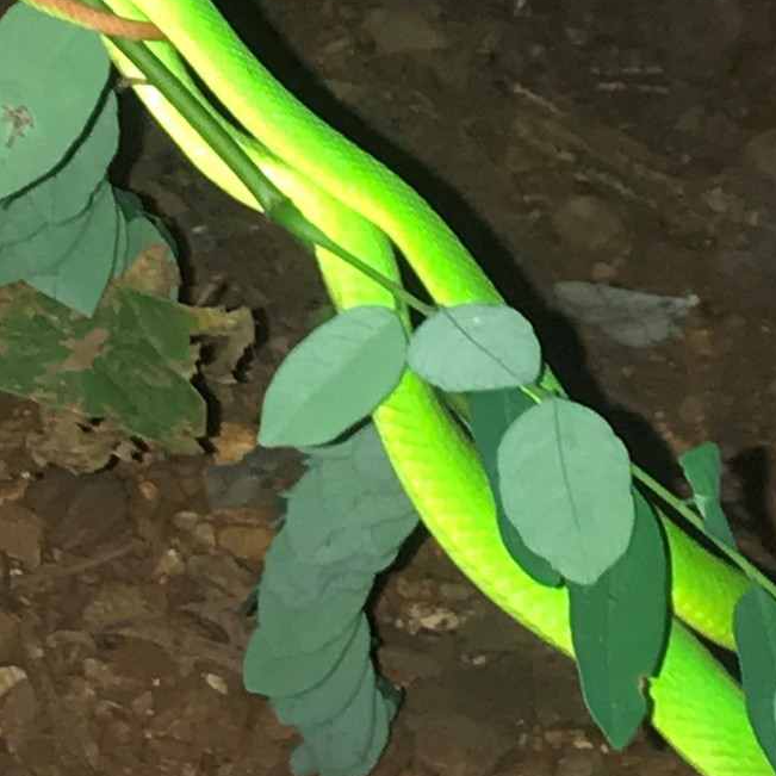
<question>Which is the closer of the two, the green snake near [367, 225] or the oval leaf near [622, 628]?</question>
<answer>the oval leaf</answer>
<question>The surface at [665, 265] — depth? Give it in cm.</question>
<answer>67.4cm</answer>
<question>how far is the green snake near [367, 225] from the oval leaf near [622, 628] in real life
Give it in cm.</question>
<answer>10.2cm</answer>
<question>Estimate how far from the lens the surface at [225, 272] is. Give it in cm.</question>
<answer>64.0cm</answer>
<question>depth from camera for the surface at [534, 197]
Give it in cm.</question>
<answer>68.3cm</answer>
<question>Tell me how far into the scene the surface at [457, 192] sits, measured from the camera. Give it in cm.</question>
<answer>67.8cm</answer>
